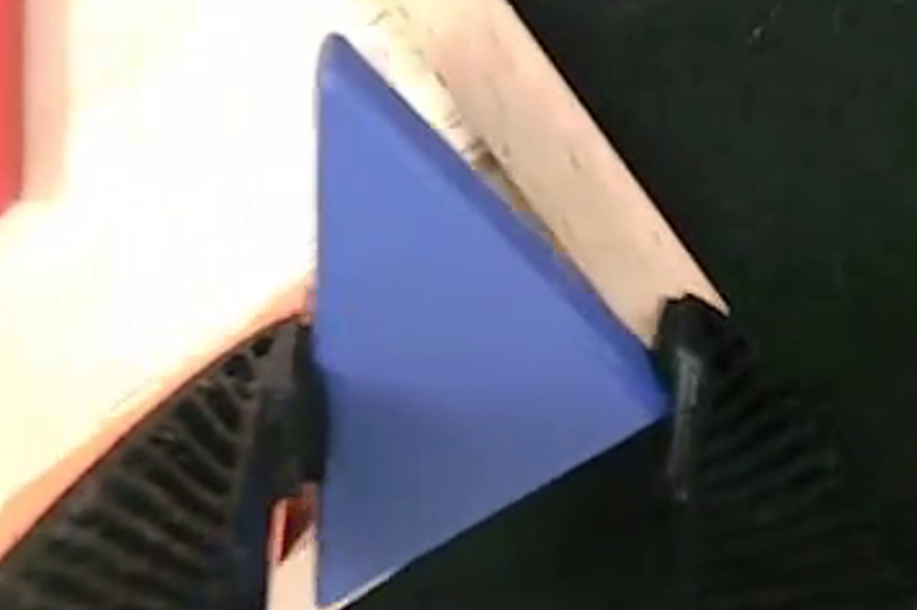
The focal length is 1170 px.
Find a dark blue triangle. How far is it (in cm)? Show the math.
Pixel: (480, 371)
Opposite edges: (315, 320), (613, 317)
Size in the image = √((613 − 315)² + (320 − 317)²) = 298 px
Real size ≈ 3.1 cm
Distance from the camera = focal length × real size ÷ size in the image = 1170 × 3.1 ÷ 298 = 12.2 cm
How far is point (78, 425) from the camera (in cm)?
14.4
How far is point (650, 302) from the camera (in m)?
0.14
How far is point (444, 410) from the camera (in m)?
0.12
